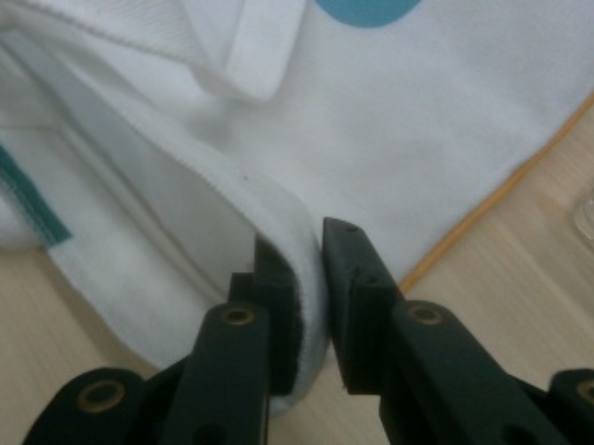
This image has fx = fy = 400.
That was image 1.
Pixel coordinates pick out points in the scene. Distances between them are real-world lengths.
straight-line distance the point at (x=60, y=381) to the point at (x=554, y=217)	7.2in.
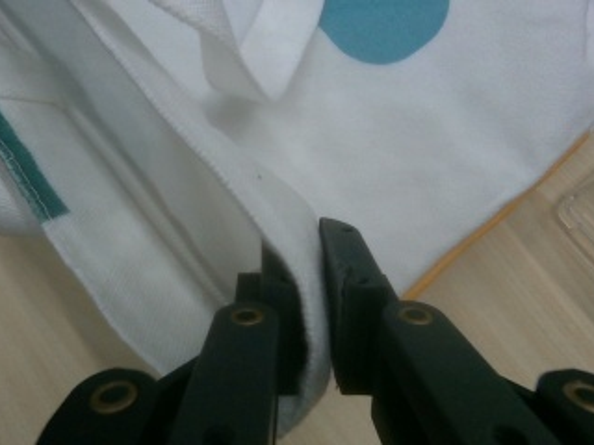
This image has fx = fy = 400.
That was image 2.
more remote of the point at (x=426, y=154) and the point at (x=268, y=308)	The point at (x=426, y=154).
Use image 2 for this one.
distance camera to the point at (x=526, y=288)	7.3in.
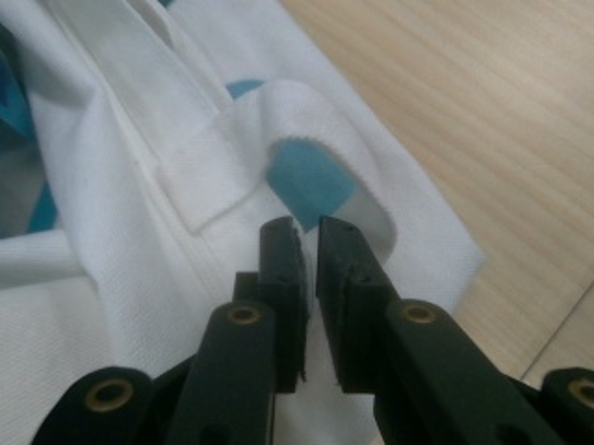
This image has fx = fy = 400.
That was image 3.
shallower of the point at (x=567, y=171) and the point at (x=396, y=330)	The point at (x=396, y=330).
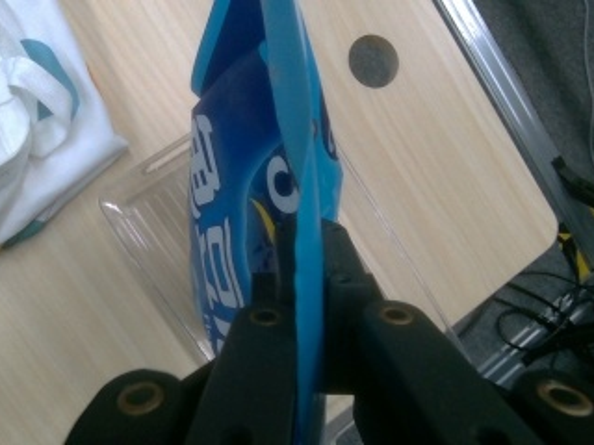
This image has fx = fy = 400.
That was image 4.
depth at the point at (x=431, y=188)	15.4in.
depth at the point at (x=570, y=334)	41.7in.
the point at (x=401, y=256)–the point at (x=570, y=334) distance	36.7in.
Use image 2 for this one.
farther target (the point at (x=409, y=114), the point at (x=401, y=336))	The point at (x=409, y=114).
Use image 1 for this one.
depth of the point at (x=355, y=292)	2.9in.
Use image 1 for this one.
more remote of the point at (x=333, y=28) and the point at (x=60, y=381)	The point at (x=333, y=28).
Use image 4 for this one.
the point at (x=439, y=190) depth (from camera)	15.5in.
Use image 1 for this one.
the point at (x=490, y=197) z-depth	6.2in.
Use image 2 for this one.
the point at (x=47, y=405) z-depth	5.6in.
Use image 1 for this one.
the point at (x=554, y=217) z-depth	6.4in.
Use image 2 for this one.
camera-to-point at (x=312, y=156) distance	7.1in.
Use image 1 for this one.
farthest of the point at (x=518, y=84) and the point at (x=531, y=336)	The point at (x=518, y=84).
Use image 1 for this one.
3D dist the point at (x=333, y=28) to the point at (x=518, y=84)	3.3in.
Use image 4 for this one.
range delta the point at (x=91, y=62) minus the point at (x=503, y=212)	-3.7in.
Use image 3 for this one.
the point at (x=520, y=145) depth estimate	6.6in.
